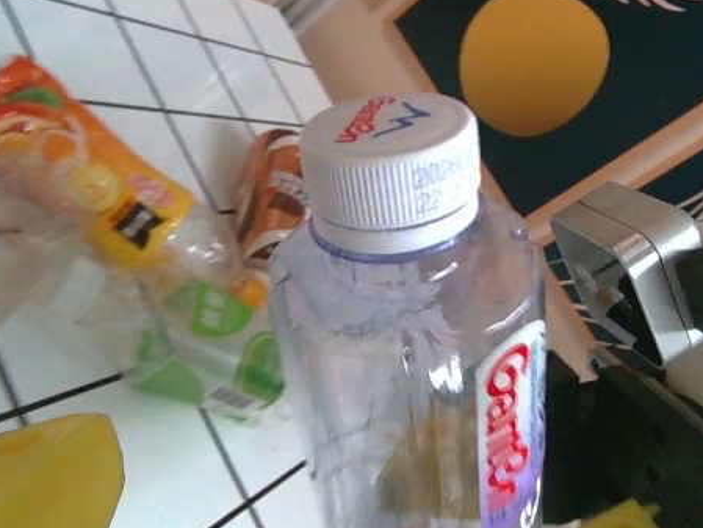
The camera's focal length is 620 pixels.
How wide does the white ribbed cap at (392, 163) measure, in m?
Best guess: 0.031 m.
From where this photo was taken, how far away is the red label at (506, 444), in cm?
I'd estimate 12.2 cm.
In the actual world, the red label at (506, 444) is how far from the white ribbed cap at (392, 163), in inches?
I get 2.4 in.
